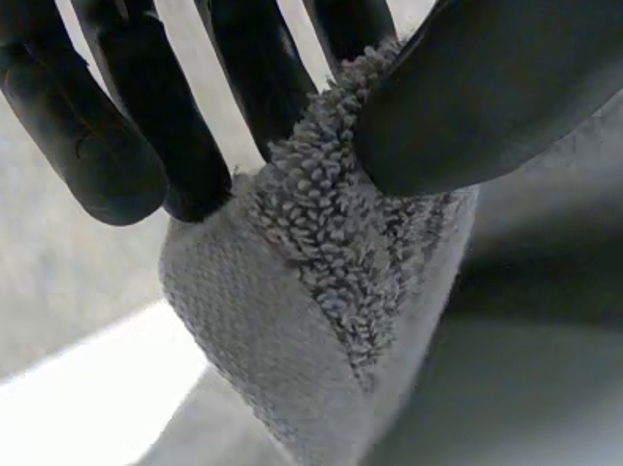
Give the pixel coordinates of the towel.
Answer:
(300, 298)

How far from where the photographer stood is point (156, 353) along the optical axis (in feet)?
1.849

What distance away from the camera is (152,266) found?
2.287 feet

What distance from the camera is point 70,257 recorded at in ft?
2.166

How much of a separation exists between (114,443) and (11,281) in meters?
0.281

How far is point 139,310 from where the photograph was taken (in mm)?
695

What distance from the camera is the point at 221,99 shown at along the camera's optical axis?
703 millimetres

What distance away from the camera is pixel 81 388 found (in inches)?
21.86

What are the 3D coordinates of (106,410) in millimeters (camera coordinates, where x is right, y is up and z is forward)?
(-165, -143, 495)

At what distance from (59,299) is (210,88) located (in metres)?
0.286

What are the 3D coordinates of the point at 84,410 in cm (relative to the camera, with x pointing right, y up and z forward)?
(-18.8, -14.7, 51.0)

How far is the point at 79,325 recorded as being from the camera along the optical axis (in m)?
0.672

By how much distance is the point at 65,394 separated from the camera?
1.830 ft
